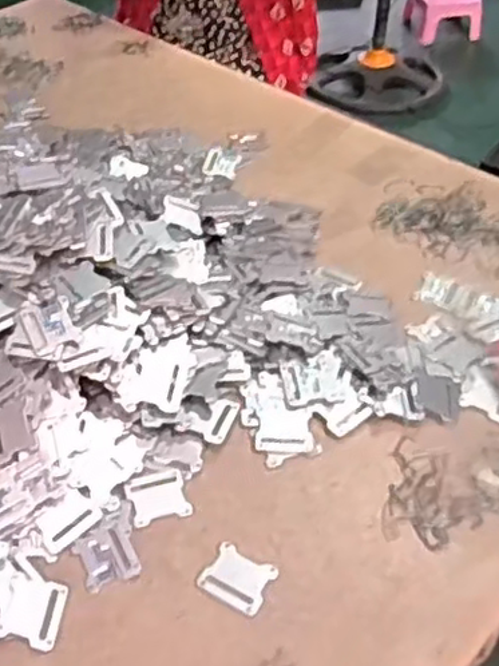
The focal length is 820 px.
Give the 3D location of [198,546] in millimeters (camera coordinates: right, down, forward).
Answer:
(-42, 165, 653)

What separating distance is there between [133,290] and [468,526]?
1.118 ft

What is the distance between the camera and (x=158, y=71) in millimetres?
1253

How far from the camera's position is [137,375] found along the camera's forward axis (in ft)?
2.40

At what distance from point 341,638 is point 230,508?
13.1 centimetres

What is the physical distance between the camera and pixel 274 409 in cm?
74.3

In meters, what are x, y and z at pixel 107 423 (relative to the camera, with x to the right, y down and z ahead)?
(-0.124, 0.077, 0.705)

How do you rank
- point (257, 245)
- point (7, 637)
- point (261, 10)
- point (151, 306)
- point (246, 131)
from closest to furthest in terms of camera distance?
point (7, 637) → point (151, 306) → point (257, 245) → point (246, 131) → point (261, 10)

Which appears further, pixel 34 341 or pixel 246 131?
pixel 246 131

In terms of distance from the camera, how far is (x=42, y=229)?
0.72m

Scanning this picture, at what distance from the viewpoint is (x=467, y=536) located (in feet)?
2.19

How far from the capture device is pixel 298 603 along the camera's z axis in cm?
62.1

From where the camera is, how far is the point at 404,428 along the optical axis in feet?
2.44

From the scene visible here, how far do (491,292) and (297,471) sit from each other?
316mm

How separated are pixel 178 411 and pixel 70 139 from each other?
50.6 centimetres

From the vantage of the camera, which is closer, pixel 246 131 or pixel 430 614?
pixel 430 614

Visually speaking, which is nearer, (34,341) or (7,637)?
(7,637)

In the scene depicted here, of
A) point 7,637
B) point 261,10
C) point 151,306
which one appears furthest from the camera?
point 261,10

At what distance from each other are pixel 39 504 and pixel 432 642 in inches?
11.83

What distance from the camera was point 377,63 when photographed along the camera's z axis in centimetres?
281.8

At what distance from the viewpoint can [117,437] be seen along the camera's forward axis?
27.51 inches

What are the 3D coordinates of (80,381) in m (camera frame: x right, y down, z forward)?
(-0.151, 0.043, 0.722)

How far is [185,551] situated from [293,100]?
2.440 feet
